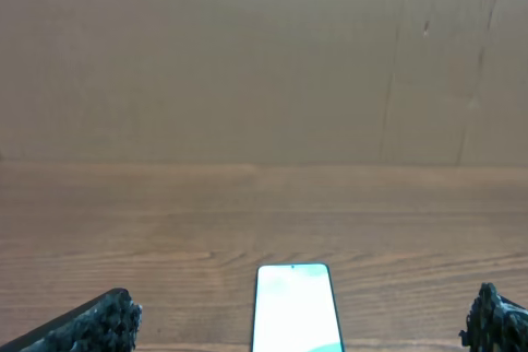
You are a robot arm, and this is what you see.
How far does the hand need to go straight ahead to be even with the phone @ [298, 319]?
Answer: 0.157 meters
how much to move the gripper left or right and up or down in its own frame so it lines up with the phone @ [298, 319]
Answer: left by 0.009 meters; down by 0.174 meters
